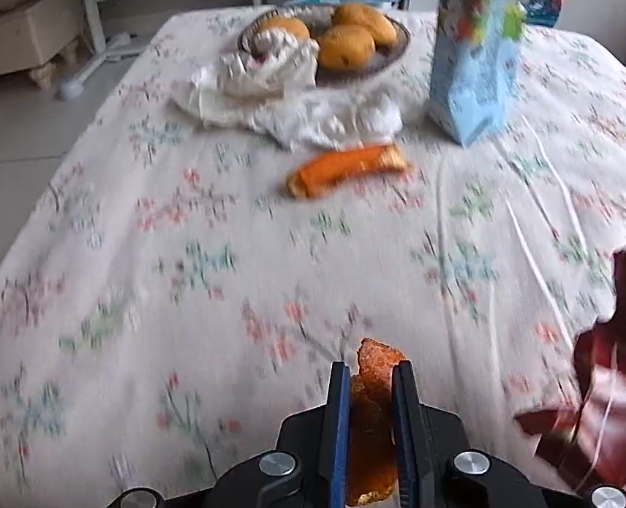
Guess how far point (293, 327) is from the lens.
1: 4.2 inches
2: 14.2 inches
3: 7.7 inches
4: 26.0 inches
3
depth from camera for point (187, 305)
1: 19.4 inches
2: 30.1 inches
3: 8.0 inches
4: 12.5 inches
3
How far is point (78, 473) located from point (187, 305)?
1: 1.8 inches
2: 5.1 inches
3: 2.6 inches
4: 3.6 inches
4
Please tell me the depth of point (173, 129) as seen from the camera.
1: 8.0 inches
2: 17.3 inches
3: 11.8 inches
3
